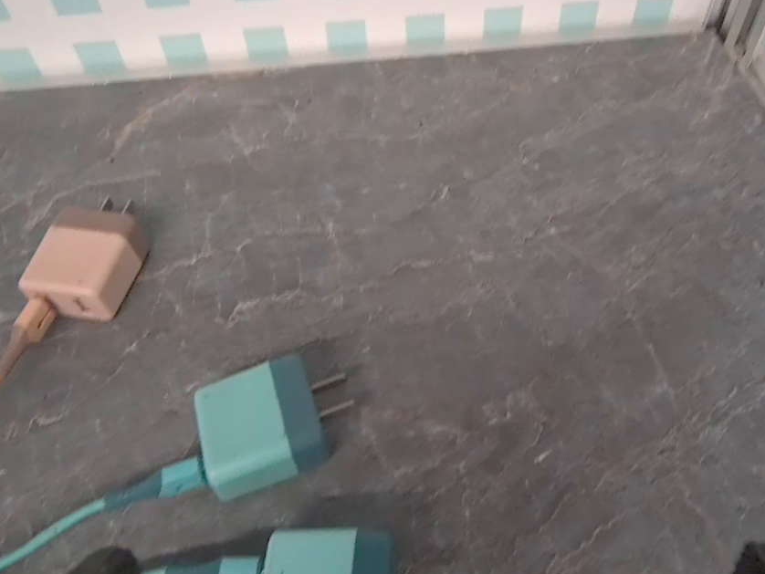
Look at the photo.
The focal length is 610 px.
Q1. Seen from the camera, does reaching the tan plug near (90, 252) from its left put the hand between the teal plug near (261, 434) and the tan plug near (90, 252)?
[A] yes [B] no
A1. B

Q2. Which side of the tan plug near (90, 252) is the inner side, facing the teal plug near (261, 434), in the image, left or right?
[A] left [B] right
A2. B

